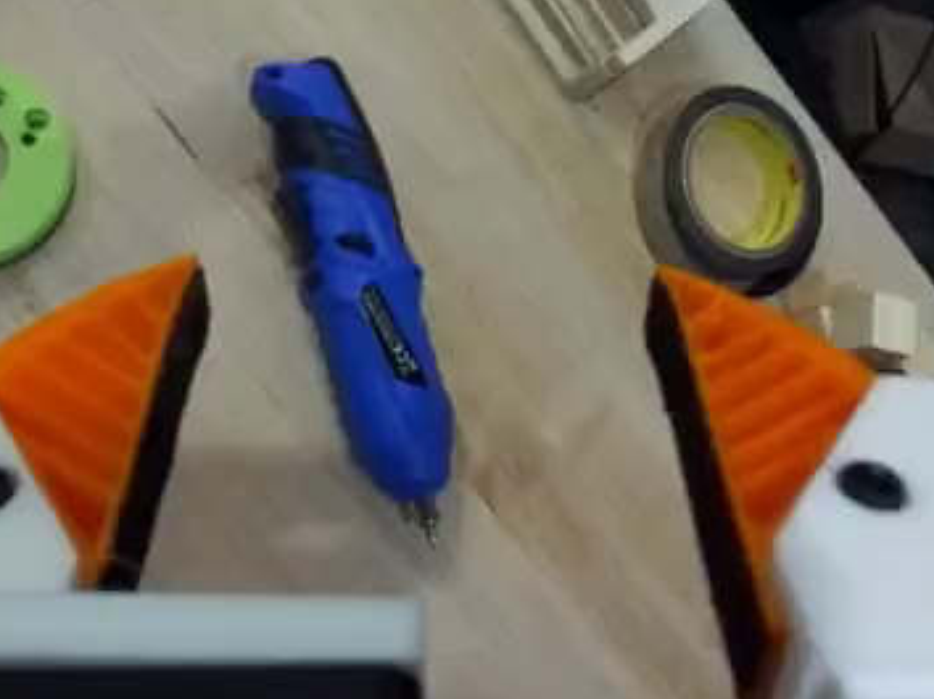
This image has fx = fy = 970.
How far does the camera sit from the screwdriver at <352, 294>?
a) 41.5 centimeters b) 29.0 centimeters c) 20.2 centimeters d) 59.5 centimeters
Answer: a
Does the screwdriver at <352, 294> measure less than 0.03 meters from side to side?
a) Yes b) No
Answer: b
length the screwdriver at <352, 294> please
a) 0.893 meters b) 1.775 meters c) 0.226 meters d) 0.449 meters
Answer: c
